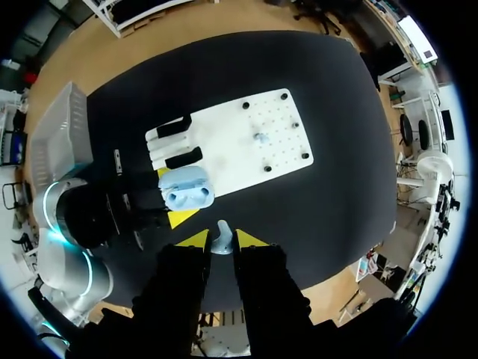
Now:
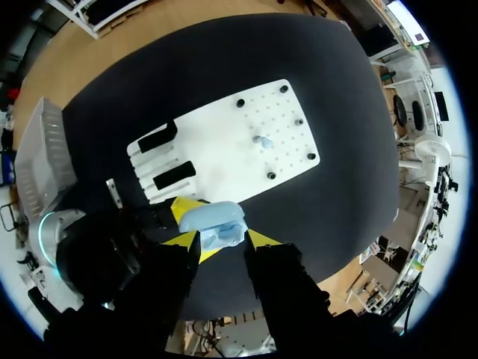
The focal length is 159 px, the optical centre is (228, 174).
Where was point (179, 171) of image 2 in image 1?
[188, 156]
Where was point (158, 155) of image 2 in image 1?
[172, 143]
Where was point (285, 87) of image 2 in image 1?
[285, 95]
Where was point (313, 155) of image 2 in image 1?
[306, 155]
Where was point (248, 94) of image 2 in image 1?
[253, 99]
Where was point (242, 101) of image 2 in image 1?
[247, 104]
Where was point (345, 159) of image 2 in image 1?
[339, 163]
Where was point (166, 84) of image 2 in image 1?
[185, 84]
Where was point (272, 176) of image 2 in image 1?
[268, 169]
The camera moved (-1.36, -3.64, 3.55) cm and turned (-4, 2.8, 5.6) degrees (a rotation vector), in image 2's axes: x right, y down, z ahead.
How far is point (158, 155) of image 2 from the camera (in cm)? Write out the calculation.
In image 1: (172, 143)
Lens distortion: too large to triangulate
Depth by eye ≈ 22.9 cm
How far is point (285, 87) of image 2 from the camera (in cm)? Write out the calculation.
In image 1: (285, 95)
Lens distortion: too large to triangulate
Depth by eye ≈ 21.8 cm
